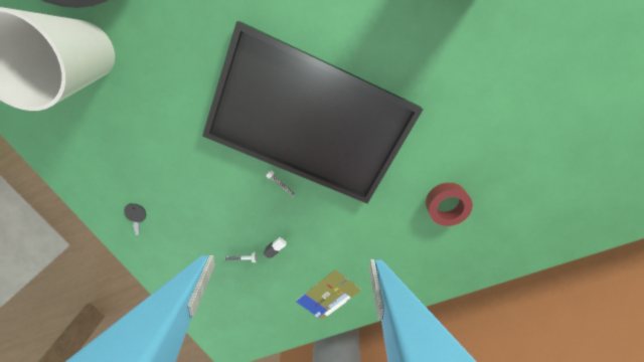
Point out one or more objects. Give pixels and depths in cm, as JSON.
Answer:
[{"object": "bolt", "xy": [279, 182], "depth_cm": 41.8}, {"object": "tray", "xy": [307, 115], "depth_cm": 38.3}, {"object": "plug", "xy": [274, 247], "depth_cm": 45.6}, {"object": "key", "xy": [135, 215], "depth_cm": 45.1}, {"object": "card", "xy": [328, 295], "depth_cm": 50.6}, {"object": "cup", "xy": [39, 62], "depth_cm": 33.6}]

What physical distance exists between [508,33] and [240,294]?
18.55 inches

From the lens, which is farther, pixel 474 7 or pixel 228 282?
pixel 228 282

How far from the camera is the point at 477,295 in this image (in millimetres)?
699

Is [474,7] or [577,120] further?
[577,120]

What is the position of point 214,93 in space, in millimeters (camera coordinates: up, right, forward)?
(97, -118, 379)

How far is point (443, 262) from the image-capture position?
1.553 ft

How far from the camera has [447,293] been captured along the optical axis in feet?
1.633

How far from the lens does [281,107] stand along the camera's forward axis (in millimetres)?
380

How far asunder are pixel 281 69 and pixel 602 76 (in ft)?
1.099

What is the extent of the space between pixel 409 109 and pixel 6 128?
1.530 ft

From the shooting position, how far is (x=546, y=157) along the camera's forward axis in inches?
15.73

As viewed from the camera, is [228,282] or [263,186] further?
[228,282]

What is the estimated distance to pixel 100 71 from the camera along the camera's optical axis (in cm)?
34.2

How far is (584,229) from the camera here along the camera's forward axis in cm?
44.2

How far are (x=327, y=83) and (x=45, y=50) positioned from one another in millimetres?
283

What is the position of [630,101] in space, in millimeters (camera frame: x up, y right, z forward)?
(86, 330, 368)

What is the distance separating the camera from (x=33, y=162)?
424mm
